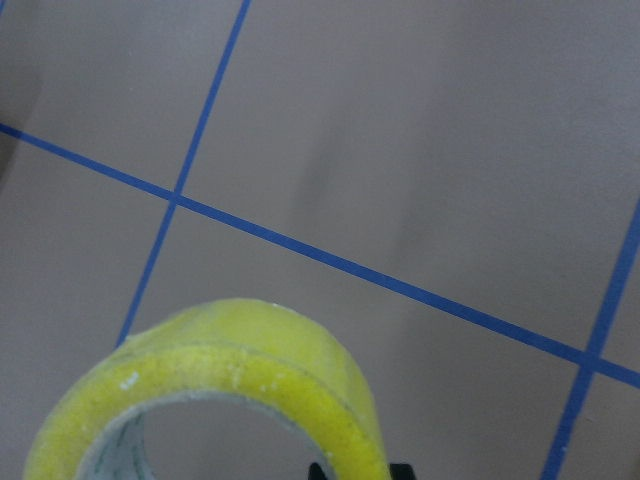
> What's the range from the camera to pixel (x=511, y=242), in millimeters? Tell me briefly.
Roughly 357mm.
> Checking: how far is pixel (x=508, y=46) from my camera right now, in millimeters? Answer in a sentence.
That's 382mm.
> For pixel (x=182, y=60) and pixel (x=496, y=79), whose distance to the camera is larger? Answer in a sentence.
Pixel (x=182, y=60) is more distant.
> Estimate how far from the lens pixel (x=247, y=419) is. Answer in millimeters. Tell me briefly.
About 410mm from the camera.
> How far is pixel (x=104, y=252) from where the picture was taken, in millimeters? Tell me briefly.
Around 497mm.
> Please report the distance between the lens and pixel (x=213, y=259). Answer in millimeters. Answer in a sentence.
I'd say 449mm.
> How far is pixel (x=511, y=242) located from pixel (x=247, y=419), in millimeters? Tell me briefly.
Somewhere around 270mm.
